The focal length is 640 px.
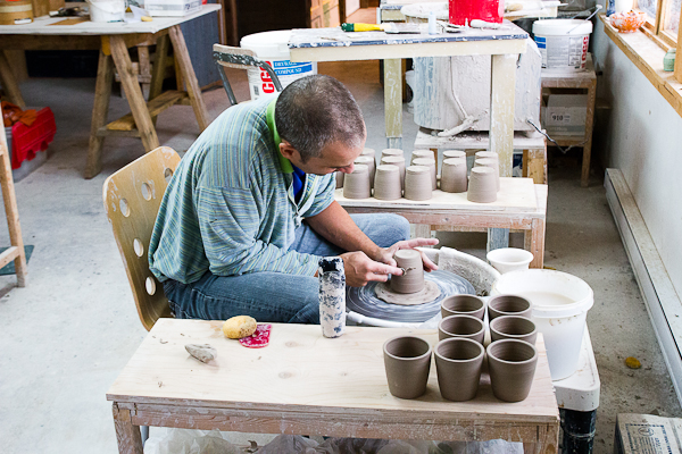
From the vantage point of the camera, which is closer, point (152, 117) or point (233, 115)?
point (233, 115)

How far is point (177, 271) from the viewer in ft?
5.57

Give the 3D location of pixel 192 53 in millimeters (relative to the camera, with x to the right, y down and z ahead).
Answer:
(-1479, -1729, 6418)

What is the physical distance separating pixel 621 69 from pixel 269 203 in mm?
2932

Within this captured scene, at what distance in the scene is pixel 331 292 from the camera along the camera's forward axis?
1.41m

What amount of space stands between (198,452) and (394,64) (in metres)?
2.13

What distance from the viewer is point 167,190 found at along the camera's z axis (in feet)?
5.78

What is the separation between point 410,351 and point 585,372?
0.63 meters

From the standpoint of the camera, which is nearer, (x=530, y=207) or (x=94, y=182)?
(x=530, y=207)

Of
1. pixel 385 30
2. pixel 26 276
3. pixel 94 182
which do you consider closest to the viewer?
pixel 385 30

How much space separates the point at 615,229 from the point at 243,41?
2.35 m

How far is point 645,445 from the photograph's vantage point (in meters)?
1.62

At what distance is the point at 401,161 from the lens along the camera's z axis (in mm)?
2451

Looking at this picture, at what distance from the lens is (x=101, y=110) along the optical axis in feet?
14.3

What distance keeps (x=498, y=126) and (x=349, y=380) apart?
152cm

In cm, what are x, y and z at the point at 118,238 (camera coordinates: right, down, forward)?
(-57, 3, 166)

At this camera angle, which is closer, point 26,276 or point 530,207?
point 530,207

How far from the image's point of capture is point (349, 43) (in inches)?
90.7

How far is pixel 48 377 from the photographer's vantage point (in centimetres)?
230

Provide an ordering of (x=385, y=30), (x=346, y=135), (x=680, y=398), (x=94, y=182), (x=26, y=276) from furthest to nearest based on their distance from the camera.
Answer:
1. (x=94, y=182)
2. (x=26, y=276)
3. (x=385, y=30)
4. (x=680, y=398)
5. (x=346, y=135)

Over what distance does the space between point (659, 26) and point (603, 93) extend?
44.9 inches

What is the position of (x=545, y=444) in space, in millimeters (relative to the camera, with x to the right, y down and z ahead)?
(377, 402, 1189)

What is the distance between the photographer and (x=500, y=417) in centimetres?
118
